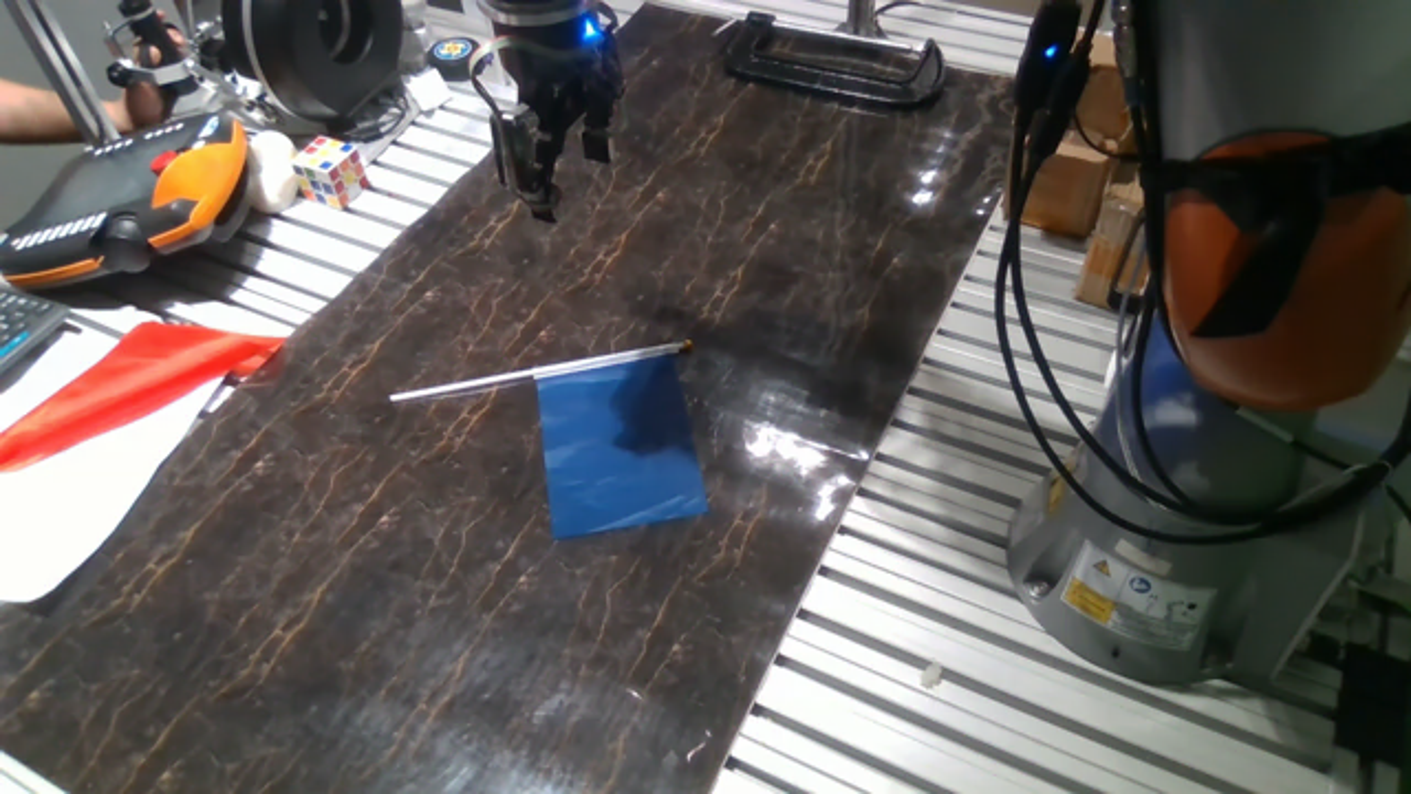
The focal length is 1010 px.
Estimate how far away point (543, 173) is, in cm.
75.6
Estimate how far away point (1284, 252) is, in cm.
45.7
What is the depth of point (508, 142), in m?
0.721
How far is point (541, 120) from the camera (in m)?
0.736
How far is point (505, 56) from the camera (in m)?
0.712
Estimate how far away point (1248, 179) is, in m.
0.457
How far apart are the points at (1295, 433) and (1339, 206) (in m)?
0.113
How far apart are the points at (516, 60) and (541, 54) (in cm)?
2.1
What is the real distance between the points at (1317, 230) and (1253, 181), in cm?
3.4
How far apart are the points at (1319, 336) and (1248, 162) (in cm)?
8.6
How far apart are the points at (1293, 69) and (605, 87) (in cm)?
52.3
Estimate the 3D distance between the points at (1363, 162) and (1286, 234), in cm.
4.1
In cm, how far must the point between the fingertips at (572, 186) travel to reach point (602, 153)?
4.3
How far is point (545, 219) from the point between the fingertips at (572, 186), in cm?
4.8
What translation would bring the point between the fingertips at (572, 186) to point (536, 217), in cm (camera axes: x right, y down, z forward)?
-2.2, 3.2, -3.9
